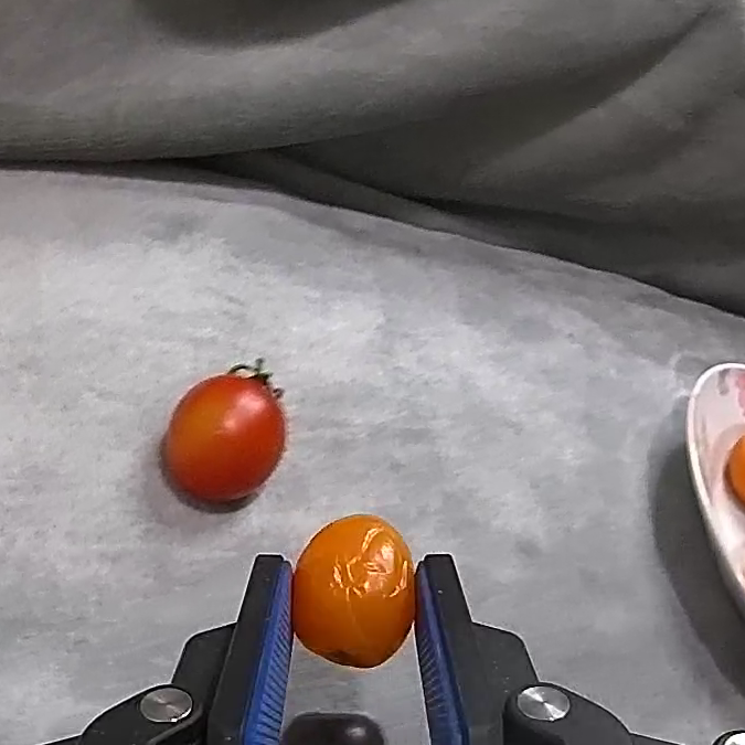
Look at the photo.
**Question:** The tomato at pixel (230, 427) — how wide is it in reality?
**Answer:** approximately 3.3 cm

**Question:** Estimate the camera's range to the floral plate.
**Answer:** approximately 27.9 cm

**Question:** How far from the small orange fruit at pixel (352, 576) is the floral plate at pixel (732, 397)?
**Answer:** approximately 24.1 cm

